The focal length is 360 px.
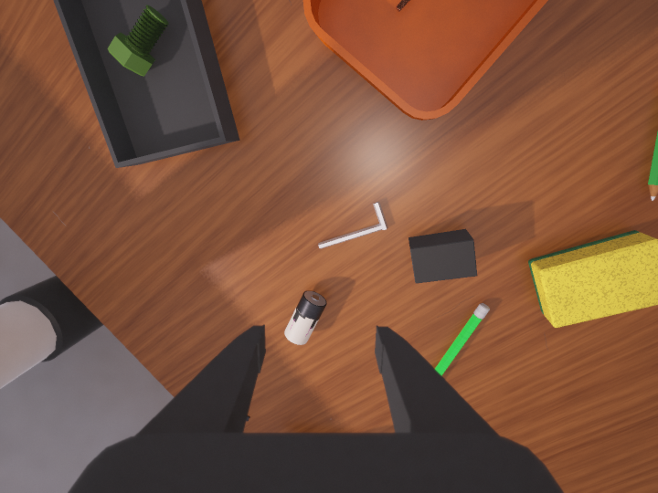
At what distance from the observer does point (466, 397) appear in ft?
1.253

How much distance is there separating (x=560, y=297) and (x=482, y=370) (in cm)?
11.3

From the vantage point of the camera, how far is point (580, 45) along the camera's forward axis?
274 millimetres

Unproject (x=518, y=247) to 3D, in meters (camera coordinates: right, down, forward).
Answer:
(0.171, 0.001, 0.326)

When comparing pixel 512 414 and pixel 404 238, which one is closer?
pixel 404 238

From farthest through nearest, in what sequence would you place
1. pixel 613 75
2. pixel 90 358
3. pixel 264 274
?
pixel 90 358 → pixel 264 274 → pixel 613 75

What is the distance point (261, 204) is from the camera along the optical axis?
35.3 cm

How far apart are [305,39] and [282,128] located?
0.074 metres

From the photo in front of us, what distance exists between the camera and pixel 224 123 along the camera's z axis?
1.020ft

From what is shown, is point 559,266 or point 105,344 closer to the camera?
point 559,266

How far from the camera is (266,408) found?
430 mm

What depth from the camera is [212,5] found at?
30.6 centimetres

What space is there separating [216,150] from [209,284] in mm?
142

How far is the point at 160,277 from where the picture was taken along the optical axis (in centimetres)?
39.8

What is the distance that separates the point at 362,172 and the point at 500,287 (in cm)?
16.9

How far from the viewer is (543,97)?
28.8 cm

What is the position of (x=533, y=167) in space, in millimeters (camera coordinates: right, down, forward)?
(172, -67, 304)
